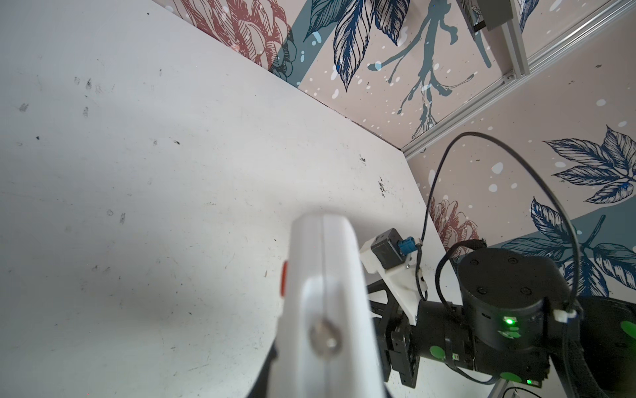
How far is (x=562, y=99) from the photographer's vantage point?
626 millimetres

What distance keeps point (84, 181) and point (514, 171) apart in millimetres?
949

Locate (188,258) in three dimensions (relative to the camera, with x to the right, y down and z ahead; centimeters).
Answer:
(-13.5, 6.3, 23.6)

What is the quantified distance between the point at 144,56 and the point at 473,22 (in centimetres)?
55.6

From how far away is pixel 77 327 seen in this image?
16.7cm

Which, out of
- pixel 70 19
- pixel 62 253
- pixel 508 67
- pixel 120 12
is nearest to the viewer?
pixel 62 253

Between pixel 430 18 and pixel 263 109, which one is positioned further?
pixel 430 18

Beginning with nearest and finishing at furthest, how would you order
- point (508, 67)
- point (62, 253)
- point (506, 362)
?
point (62, 253) → point (506, 362) → point (508, 67)

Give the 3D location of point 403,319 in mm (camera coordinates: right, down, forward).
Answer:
(98, 131, 251)

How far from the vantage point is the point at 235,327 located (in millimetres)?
236

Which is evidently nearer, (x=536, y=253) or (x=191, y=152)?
(x=191, y=152)

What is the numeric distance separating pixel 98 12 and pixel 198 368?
42.1 cm

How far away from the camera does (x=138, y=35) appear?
1.046 feet

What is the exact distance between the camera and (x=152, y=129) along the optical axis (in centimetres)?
27.2

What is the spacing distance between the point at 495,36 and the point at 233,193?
2.517ft

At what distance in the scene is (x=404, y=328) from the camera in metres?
0.239

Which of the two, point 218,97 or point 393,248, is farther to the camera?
point 218,97

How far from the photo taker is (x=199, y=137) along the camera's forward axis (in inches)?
12.23

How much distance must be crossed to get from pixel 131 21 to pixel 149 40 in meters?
0.031

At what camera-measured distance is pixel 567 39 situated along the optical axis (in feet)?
2.046

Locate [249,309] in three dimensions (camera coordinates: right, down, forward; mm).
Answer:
(-76, 122, 253)

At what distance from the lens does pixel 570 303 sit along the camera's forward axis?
0.157 m

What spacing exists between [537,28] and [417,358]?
33.25 inches
